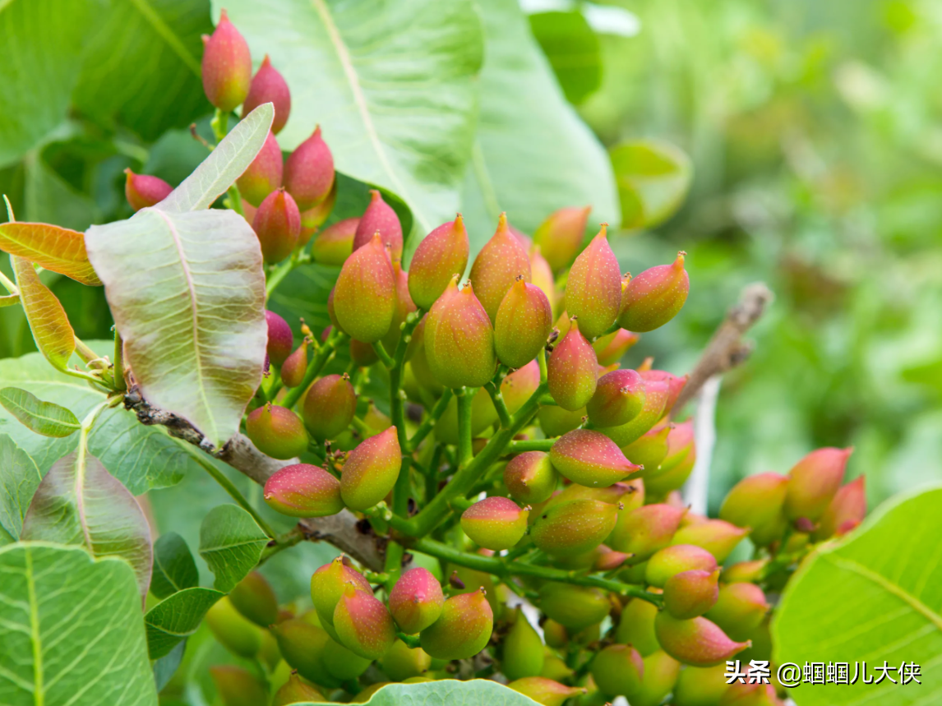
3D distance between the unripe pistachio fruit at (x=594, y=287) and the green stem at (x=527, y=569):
5.4cm
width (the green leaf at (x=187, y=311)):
2.3cm
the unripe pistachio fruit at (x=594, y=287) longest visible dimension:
2.0cm
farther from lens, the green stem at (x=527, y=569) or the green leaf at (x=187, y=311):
the green stem
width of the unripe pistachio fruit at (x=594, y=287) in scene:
0.9cm
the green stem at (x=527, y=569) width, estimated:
0.2cm
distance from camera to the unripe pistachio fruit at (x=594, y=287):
21.3cm
